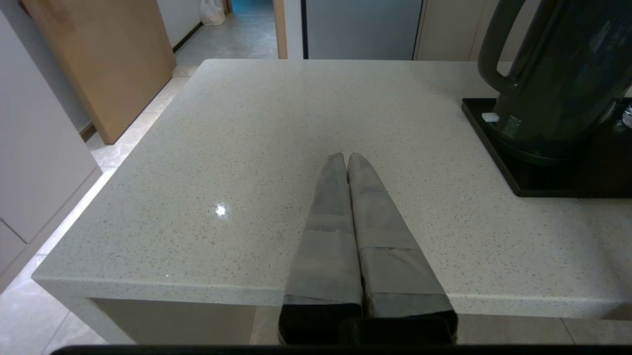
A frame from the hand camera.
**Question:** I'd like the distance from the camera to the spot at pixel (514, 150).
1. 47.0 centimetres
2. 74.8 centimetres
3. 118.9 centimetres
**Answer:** 1

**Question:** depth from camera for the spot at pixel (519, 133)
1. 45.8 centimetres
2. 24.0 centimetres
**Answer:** 1

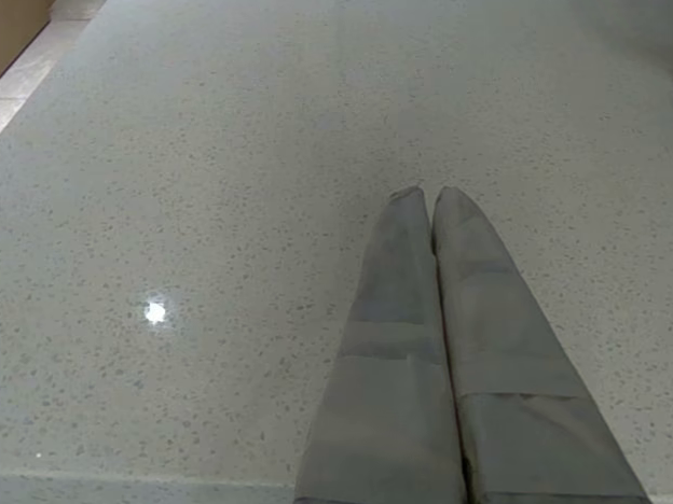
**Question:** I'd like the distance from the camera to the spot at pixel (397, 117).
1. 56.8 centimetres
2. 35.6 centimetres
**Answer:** 1

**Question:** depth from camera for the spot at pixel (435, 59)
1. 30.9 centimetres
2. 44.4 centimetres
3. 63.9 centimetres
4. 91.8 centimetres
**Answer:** 3

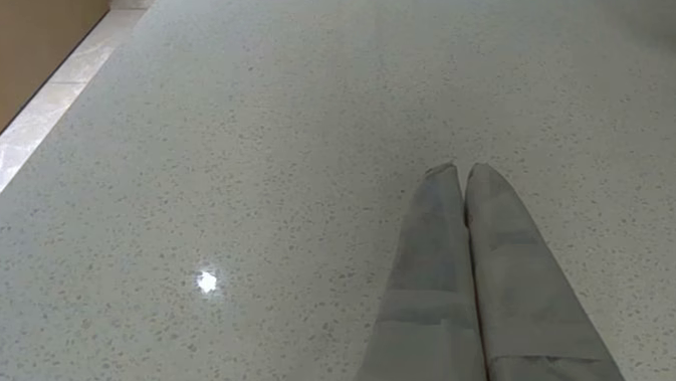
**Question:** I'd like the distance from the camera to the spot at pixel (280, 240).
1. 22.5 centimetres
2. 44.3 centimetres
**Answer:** 2

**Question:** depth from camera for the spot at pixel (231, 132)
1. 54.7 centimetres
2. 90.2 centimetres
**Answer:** 1

